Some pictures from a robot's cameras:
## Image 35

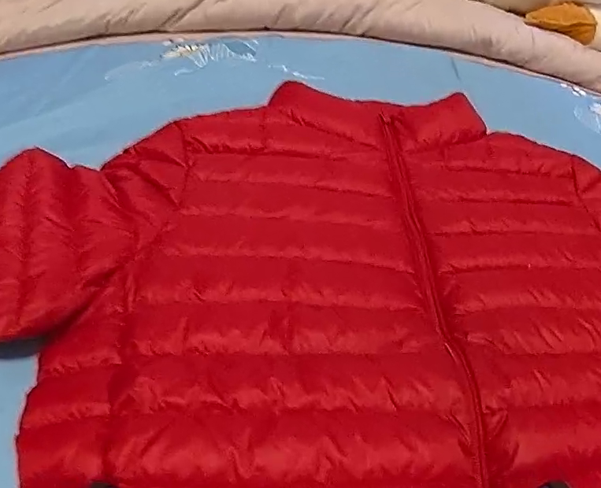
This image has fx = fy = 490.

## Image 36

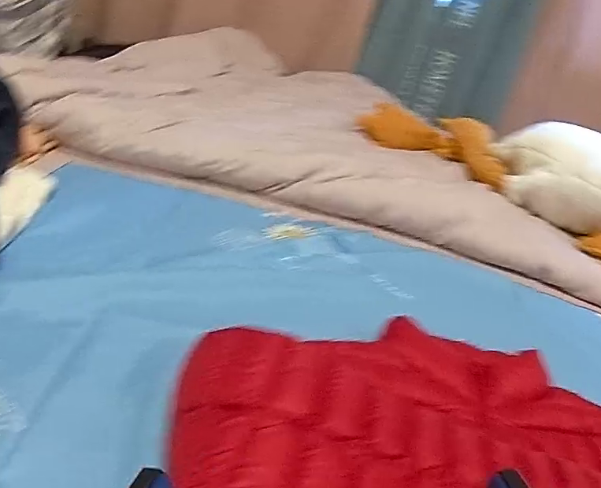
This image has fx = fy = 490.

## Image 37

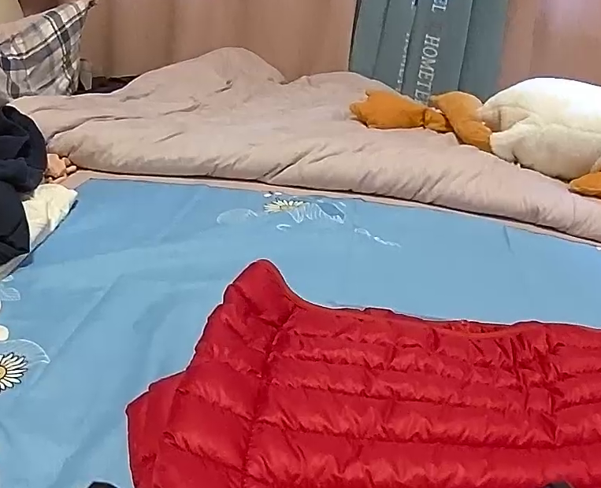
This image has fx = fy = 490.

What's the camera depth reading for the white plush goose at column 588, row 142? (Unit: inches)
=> 32
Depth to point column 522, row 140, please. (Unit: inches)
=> 35
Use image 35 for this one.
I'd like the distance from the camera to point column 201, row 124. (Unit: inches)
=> 14
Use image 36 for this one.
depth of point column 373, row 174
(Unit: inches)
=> 30
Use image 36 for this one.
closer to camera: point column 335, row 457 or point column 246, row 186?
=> point column 335, row 457
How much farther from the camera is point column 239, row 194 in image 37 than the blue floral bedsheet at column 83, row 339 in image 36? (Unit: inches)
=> 15
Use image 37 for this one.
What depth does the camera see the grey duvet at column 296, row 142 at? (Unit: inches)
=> 33
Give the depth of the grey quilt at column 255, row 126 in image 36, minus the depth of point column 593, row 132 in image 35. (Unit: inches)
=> 12
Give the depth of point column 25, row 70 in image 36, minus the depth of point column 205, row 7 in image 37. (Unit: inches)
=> -27
